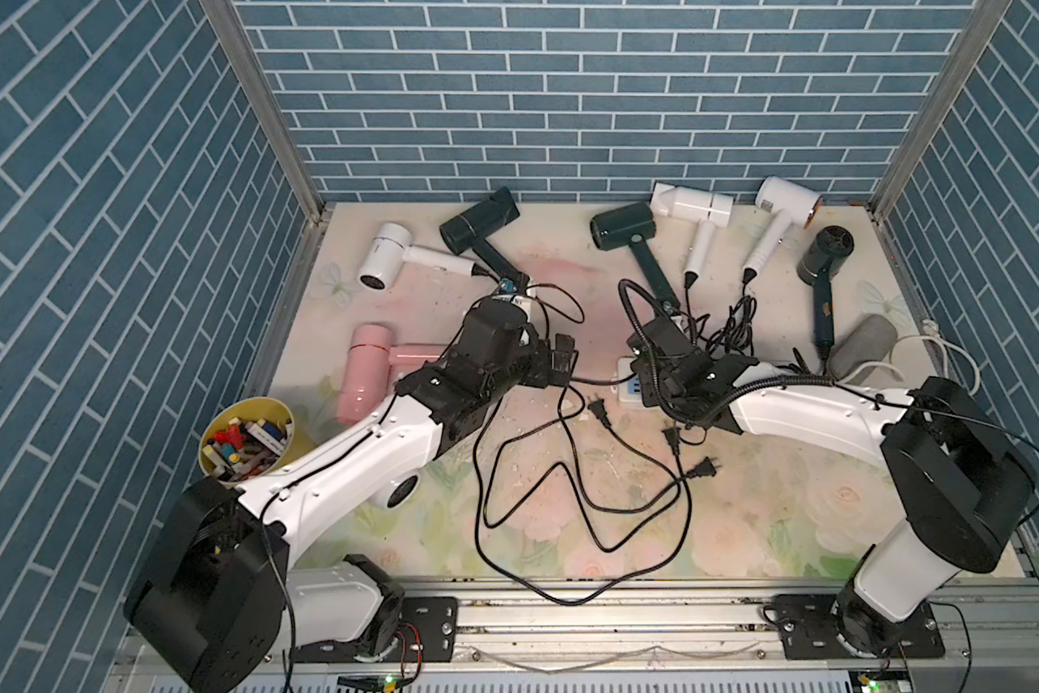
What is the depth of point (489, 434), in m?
0.92
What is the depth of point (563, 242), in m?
1.17
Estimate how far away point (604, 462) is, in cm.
89.7
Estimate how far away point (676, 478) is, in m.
0.88
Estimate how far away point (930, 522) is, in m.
0.47
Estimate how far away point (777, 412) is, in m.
0.58
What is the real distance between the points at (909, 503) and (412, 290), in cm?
85.5
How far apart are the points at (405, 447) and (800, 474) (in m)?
0.62
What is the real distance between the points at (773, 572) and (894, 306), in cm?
54.1
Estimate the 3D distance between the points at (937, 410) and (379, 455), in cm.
47.2
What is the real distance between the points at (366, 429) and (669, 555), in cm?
49.1
